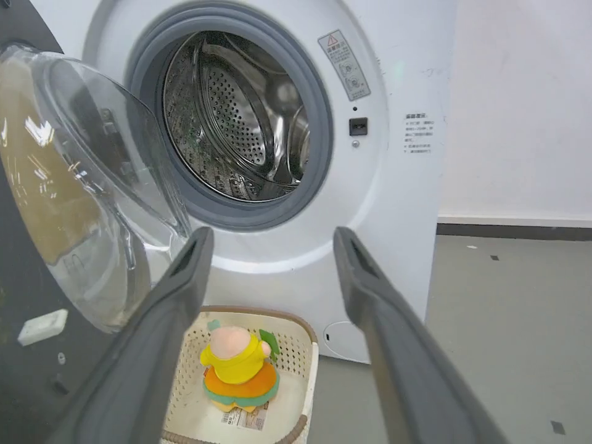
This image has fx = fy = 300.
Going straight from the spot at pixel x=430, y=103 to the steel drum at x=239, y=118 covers 60.7 cm.
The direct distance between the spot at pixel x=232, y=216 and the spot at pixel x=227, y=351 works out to 24.5 cm.
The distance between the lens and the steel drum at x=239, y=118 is 84.2 cm.
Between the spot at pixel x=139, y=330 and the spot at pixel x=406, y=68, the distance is 36.4 cm.
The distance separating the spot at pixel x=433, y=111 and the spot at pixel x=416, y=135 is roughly 3.1 cm.
